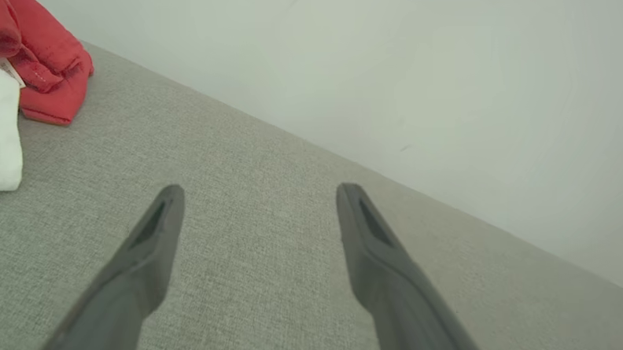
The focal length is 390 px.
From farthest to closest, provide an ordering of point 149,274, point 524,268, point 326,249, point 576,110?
point 576,110 → point 524,268 → point 326,249 → point 149,274

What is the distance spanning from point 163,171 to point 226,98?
36.3 cm

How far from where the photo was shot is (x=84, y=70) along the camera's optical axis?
0.31m

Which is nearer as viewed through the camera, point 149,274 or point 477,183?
point 149,274

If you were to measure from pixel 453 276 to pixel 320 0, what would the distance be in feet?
1.37

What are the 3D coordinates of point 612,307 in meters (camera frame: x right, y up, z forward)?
(0.368, -0.163, 0.500)

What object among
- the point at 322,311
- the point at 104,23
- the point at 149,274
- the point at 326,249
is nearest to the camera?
the point at 149,274

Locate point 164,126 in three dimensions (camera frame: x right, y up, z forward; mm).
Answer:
(-135, 45, 336)

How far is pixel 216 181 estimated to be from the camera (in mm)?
304

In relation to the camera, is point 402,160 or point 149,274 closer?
point 149,274

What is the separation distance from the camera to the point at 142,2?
549 millimetres

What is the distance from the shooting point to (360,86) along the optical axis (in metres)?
0.63

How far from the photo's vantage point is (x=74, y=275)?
0.19m

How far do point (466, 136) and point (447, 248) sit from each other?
32.5 cm

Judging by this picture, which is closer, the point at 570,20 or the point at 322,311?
the point at 322,311

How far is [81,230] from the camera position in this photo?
20.8 centimetres

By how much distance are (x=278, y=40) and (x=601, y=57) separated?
0.49 m

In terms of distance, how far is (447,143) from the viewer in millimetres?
676

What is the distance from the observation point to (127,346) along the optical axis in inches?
2.61

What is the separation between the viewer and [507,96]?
2.110ft

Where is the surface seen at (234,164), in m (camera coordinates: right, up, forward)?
(-0.070, 0.009, 0.337)

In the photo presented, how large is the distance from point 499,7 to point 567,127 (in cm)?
23.8

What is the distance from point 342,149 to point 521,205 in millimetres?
347
